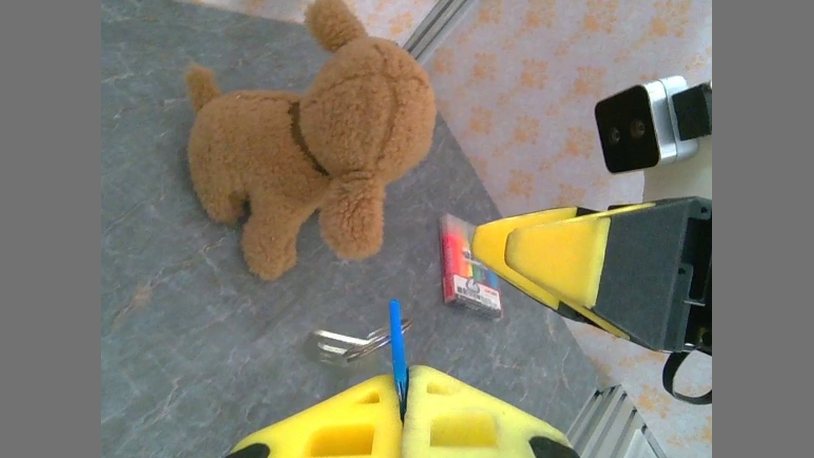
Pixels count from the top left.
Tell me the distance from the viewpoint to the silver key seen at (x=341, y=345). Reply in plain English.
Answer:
Along the camera's viewing axis, the silver key seen at (x=341, y=345) is 41.1 centimetres out.
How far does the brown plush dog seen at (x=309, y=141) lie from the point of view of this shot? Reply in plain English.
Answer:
The distance from the camera to the brown plush dog seen at (x=309, y=141) is 32.9 centimetres.
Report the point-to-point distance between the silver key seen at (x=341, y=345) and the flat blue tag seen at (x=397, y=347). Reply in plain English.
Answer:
The distance from the silver key seen at (x=341, y=345) to the flat blue tag seen at (x=397, y=347) is 33.6 centimetres.
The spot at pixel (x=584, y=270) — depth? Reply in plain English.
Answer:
The spot at pixel (x=584, y=270) sits 15.4 centimetres from the camera.
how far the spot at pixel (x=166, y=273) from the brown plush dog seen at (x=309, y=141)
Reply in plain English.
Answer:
Measured point to point, the spot at pixel (x=166, y=273) and the brown plush dog seen at (x=309, y=141) are 16.3 centimetres apart.
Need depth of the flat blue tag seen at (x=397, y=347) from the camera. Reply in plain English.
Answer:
The flat blue tag seen at (x=397, y=347) sits 9.4 centimetres from the camera.
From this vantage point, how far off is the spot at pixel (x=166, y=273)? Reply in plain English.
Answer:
The image puts the spot at pixel (x=166, y=273) at a depth of 34.1 centimetres.
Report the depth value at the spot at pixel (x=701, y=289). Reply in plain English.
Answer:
The estimated depth of the spot at pixel (x=701, y=289) from the camera is 16.7 centimetres.
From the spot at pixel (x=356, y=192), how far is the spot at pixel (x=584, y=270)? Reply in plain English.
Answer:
The vector from the spot at pixel (x=356, y=192) to the spot at pixel (x=584, y=270) has a length of 20.1 centimetres.
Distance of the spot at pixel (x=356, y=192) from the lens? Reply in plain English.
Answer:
Relative to the camera, the spot at pixel (x=356, y=192) sits at a depth of 32.0 centimetres.
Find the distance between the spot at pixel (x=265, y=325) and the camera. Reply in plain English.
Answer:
The distance between the lens and the spot at pixel (x=265, y=325) is 37.3 centimetres.
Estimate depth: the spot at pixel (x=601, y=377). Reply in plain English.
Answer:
The depth at the spot at pixel (x=601, y=377) is 72.5 centimetres.
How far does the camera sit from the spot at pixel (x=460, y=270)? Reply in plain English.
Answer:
The distance from the camera to the spot at pixel (x=460, y=270) comes out to 55.7 centimetres.
